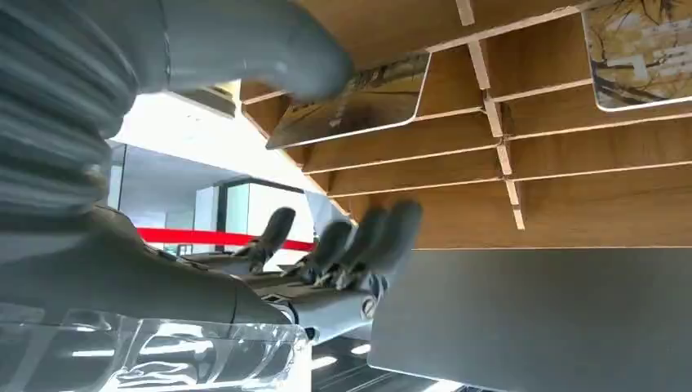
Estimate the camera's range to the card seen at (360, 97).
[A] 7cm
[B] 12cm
[B] 12cm

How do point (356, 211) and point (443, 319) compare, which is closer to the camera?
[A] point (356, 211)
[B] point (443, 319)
[A] point (356, 211)

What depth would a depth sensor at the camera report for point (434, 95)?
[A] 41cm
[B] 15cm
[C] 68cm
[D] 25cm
[B] 15cm

